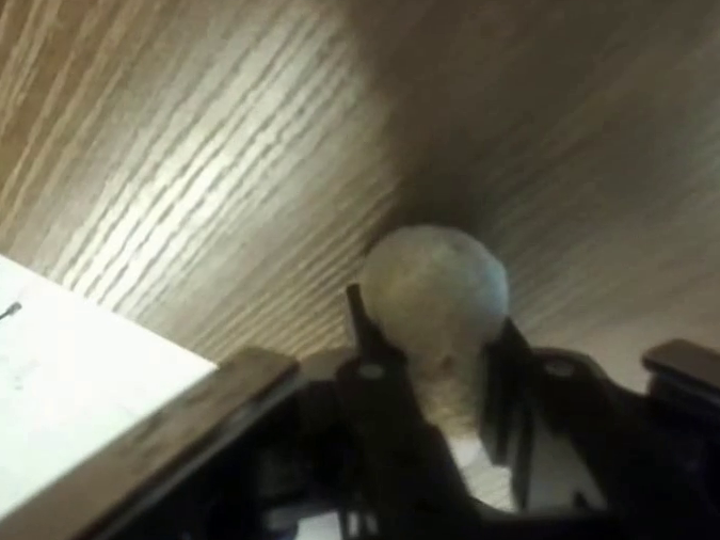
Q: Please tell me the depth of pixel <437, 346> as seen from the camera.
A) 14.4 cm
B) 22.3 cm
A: A
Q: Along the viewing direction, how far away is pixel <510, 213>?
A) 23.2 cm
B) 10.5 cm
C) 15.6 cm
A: C
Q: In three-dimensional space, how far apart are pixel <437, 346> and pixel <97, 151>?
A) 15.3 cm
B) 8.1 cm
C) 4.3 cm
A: B
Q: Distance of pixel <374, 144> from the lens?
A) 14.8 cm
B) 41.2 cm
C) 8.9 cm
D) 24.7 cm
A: A
